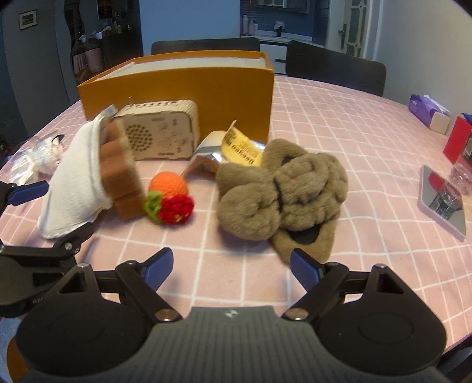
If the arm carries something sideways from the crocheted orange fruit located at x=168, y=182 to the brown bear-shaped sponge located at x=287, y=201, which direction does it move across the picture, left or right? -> right
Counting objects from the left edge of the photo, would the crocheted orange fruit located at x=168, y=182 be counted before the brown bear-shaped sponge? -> yes
